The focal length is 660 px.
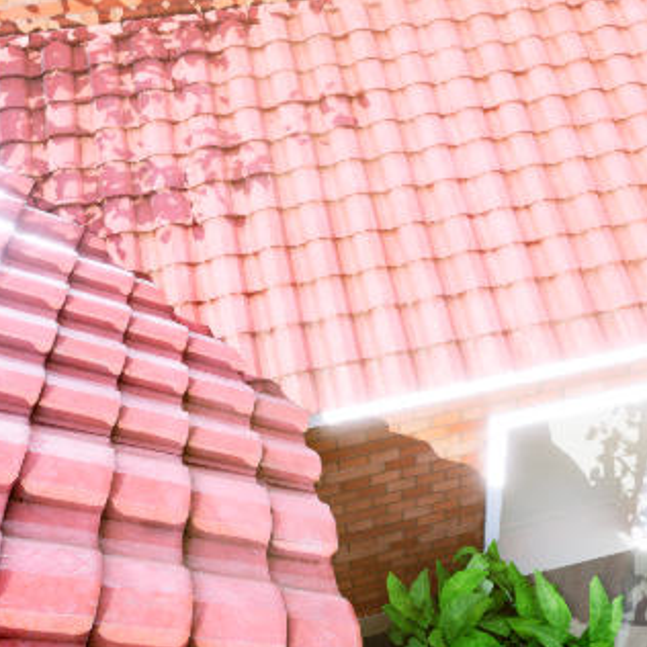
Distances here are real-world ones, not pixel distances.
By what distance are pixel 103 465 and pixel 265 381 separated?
1.46 meters

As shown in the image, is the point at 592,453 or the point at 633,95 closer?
the point at 633,95

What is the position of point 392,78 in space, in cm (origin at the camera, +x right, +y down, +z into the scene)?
(54, -192, 489)

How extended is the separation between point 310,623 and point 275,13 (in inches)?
166

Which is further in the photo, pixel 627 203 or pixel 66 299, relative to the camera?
pixel 627 203

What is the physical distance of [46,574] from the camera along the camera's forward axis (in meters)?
2.55

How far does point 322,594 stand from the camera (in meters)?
3.27

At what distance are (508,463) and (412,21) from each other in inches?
193

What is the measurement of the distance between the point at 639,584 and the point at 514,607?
1929mm

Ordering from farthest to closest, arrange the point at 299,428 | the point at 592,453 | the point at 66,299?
the point at 592,453
the point at 299,428
the point at 66,299

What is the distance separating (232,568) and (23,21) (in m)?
4.15

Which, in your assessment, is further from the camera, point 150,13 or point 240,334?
point 150,13

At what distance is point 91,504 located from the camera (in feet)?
9.61

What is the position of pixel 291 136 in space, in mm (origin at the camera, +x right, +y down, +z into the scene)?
(-231, -1393, 4692)

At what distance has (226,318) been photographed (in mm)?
4365

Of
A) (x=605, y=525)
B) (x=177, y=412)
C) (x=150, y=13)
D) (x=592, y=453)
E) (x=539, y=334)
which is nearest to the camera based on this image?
(x=177, y=412)

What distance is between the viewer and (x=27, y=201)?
4.48 metres

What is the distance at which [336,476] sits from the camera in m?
5.18

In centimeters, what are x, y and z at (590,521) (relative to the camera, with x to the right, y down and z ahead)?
(273, 196, 691)

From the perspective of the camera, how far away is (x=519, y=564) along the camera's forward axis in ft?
21.8

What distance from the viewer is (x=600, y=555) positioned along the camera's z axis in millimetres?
6614

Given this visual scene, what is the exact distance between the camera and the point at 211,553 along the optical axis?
10.3 feet

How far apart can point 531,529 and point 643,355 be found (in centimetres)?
294
